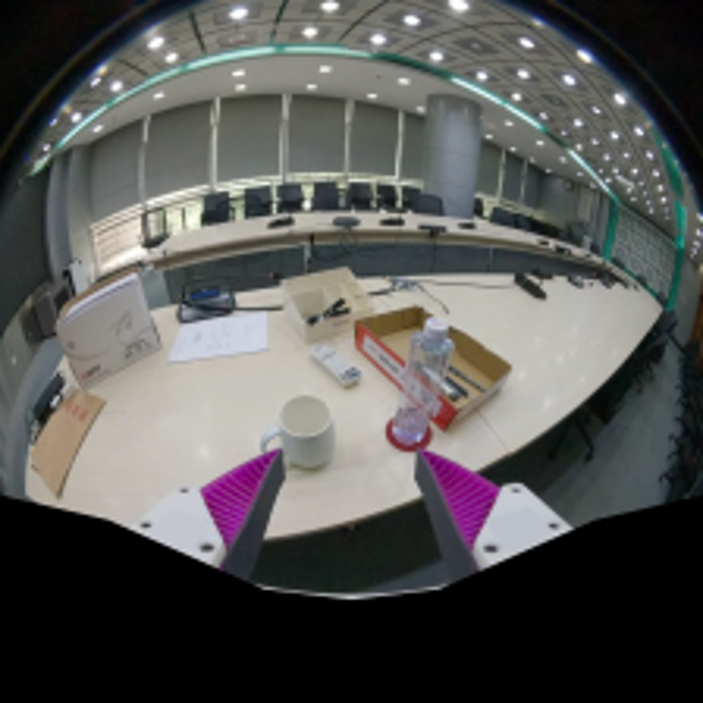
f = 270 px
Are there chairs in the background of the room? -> Yes, there are.
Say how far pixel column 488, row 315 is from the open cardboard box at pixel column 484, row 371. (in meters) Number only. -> 0.370
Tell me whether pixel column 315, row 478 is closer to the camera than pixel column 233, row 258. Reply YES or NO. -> YES
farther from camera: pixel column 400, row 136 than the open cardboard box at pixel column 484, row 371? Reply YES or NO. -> YES
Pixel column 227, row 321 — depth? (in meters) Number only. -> 0.781
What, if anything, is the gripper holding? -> Nothing
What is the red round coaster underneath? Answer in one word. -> Bottle
